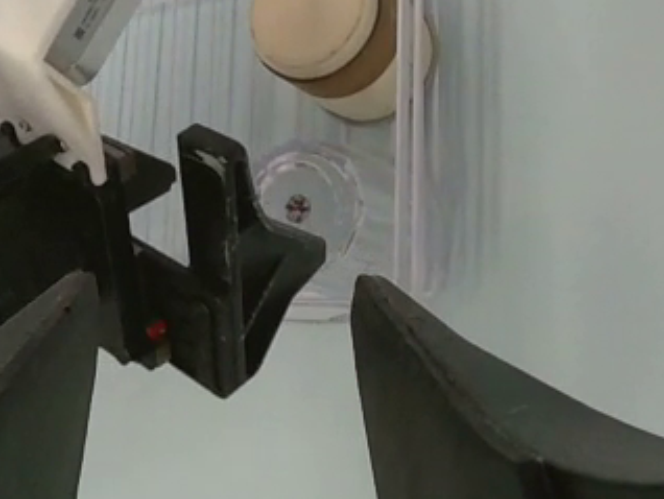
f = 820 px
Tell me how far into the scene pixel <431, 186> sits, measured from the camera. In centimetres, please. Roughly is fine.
46
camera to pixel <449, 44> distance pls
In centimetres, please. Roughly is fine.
46
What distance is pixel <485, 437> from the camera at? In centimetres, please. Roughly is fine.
8
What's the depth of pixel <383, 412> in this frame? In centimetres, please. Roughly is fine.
12
